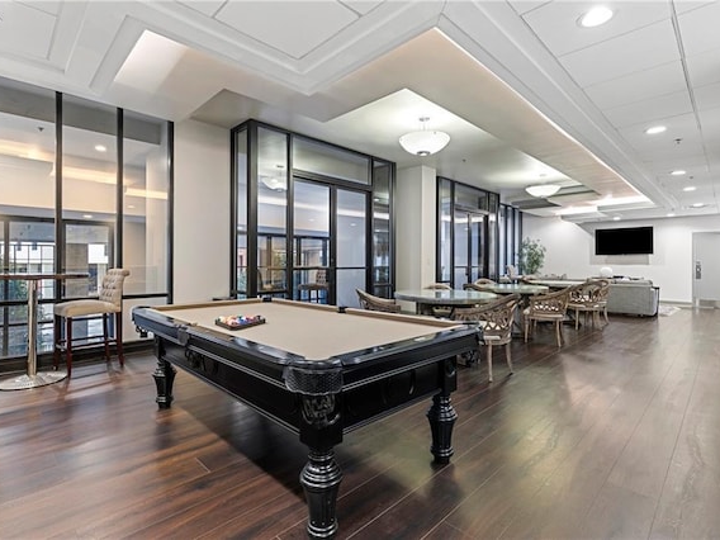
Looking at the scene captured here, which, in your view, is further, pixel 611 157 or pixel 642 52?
pixel 611 157

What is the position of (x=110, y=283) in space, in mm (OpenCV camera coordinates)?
(-2770, 147, 4154)

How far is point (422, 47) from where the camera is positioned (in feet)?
9.67

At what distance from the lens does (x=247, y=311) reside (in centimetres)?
310

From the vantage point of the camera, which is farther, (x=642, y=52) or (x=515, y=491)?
(x=642, y=52)

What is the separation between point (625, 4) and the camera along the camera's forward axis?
244 cm

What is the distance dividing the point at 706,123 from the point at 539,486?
477 cm

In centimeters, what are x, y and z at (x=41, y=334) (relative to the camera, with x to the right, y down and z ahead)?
(-355, 71, 413)

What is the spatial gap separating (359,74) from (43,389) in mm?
3998

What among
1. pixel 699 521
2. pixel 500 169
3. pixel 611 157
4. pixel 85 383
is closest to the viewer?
pixel 699 521

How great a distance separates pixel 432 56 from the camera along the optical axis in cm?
306

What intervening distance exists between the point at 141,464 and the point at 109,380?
188cm

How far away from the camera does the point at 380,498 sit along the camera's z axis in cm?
190

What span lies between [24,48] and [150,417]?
336 centimetres

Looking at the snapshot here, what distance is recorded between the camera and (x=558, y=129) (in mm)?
4475

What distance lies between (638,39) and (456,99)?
142 cm

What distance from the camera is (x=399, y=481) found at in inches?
81.1

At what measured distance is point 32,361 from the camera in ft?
11.6

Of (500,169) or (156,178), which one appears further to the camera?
(500,169)

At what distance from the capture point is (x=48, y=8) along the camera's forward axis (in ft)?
8.95

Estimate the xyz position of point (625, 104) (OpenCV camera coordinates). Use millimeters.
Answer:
(2667, -1666, 3926)

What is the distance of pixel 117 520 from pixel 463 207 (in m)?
8.58

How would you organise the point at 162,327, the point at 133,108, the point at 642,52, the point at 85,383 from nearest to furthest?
1. the point at 162,327
2. the point at 642,52
3. the point at 85,383
4. the point at 133,108
